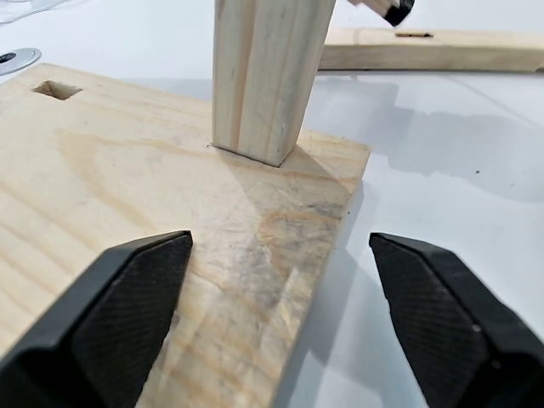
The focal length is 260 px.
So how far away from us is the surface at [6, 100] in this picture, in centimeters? approx. 16.4 cm
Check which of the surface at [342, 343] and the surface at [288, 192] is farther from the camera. the surface at [288, 192]
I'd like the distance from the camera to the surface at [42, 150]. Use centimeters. approx. 13.2 cm
